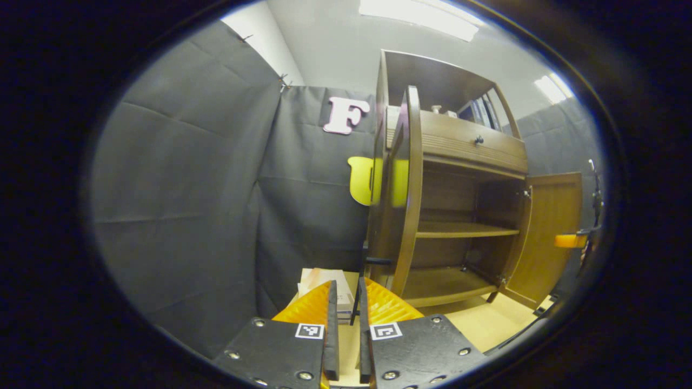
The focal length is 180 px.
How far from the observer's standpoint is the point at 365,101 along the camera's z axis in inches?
8.57

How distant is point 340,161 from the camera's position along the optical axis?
221 millimetres

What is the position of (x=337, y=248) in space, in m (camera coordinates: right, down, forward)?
(-0.011, 0.078, 0.222)

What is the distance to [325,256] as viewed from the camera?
223 mm

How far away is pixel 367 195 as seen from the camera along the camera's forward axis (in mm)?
217

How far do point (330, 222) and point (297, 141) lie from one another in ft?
0.446

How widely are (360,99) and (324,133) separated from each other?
3.29 inches

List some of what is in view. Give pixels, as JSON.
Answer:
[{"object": "thin dark handle", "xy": [355, 305]}]

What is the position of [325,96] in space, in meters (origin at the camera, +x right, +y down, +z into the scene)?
(-0.031, -0.174, 0.221)

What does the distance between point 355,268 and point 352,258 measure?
1.7 centimetres

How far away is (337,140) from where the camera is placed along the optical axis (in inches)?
8.69

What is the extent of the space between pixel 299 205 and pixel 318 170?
58mm

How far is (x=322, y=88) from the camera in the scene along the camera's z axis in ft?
0.726

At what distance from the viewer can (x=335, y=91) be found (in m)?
0.221

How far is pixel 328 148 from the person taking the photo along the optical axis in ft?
0.728
